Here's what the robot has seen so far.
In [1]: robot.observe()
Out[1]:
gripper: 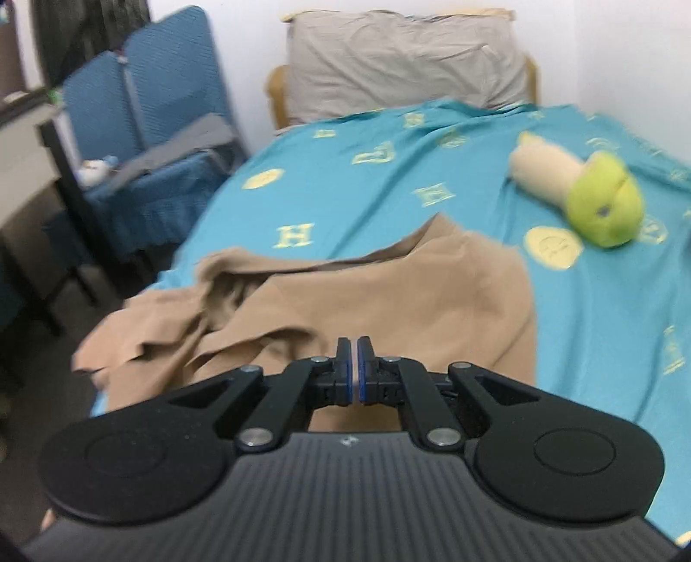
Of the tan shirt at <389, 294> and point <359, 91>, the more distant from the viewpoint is point <359, 91>.
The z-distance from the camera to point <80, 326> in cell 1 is 951 mm.
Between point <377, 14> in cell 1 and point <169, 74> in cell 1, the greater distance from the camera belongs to point <169, 74> in cell 1.
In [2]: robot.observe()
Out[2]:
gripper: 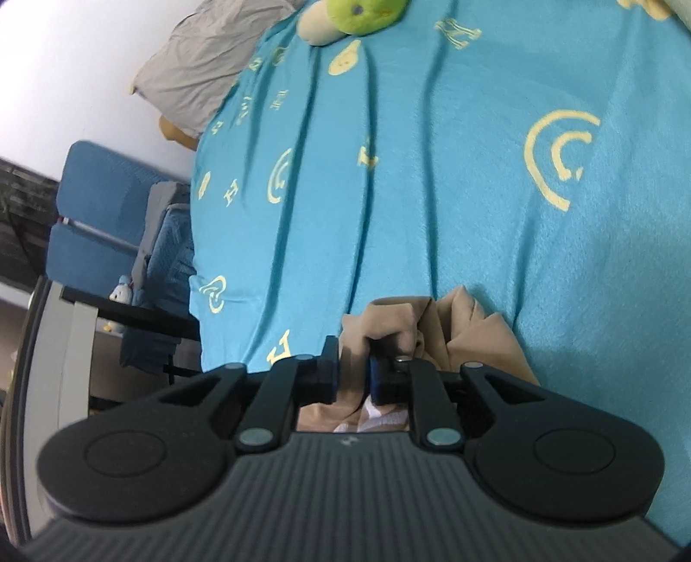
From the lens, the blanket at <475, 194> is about 193 mm away.
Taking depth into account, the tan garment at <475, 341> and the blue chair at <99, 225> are 1561 mm apart.
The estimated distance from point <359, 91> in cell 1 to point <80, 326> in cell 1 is 1342 mm.
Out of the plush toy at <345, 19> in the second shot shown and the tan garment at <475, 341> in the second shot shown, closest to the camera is the tan garment.
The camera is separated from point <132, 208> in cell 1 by 779 mm.
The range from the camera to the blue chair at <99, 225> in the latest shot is 1116 mm.
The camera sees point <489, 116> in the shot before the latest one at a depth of 663 mm.
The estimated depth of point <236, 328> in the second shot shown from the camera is 373 mm.
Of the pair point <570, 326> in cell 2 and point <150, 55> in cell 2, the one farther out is point <150, 55> in cell 2.
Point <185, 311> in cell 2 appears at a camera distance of 1120 mm.
